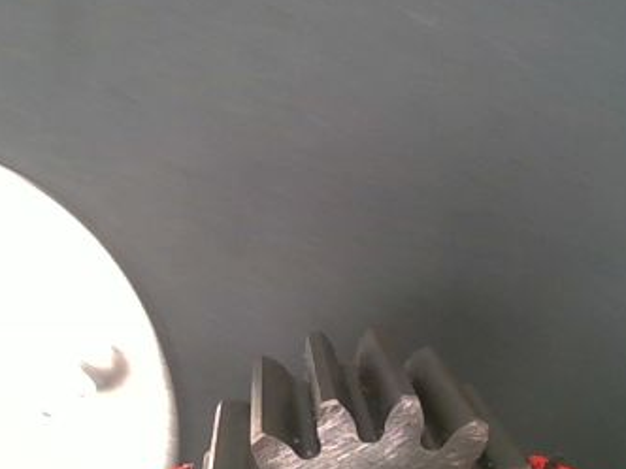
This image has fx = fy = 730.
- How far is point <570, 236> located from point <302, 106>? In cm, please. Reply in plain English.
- The distance of point <570, 236> from point <302, 106> is about 7.3 centimeters.
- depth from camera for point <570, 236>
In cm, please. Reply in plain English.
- Point <570, 236> is at a depth of 17.9 centimeters.
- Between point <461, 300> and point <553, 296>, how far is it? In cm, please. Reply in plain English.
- The vector from point <553, 296> to point <461, 300> has a length of 2.3 centimeters.
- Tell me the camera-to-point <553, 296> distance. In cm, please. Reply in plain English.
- Seen from the camera, point <553, 296> lies at a depth of 17.9 centimeters.
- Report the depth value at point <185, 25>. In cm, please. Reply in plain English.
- Point <185, 25> sits 17.3 centimeters from the camera.
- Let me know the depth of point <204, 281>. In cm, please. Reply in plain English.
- From the viewpoint of this photo, point <204, 281> is 17.3 centimeters away.
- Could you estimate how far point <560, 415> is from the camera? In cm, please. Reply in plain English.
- The camera is separated from point <560, 415> by 18.0 centimeters.
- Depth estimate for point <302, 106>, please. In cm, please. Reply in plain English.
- In camera coordinates, point <302, 106> has a depth of 17.5 centimeters.
